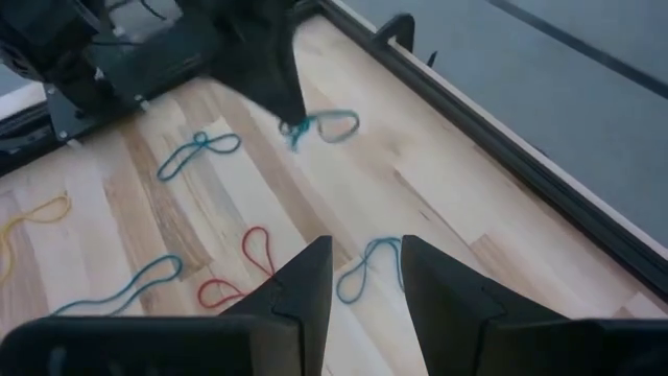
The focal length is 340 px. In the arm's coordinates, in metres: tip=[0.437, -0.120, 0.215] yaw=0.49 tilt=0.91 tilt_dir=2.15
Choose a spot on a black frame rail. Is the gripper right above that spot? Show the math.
Black frame rail: pixel (634, 255)
Going straight down, the gripper lands at: (375, 343)
Gap right in the image ≈ 0.238 m
Gap up in the image ≈ 0.069 m
Image right, in the arm's axes = (cos(yaw), sin(yaw)) = (cos(0.49), sin(0.49)) = (0.882, 0.471)
Image up, in the arm's axes = (-sin(yaw), cos(yaw)) = (-0.471, 0.882)
Move = gap right × image right + gap up × image up = 0.238 × (0.882, 0.471) + 0.069 × (-0.471, 0.882) = (0.177, 0.173) m
Goal = tip + move = (0.437, -0.120) + (0.177, 0.173) = (0.614, 0.053) m
Length of the move = √(0.177² + 0.173²) = 0.248 m
Lined up (within 0.02 m)? 0.248 ≥ 0.02, so no
